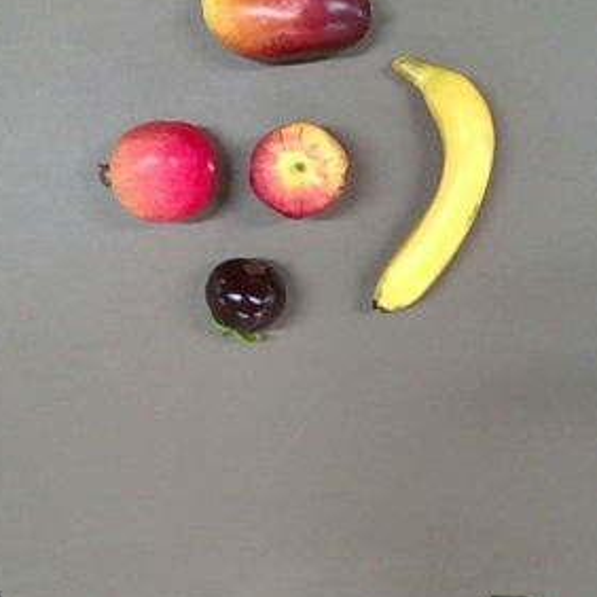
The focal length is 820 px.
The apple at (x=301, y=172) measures 69mm across.
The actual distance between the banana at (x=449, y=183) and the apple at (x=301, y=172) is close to 111mm.
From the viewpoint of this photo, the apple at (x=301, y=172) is 582mm away.
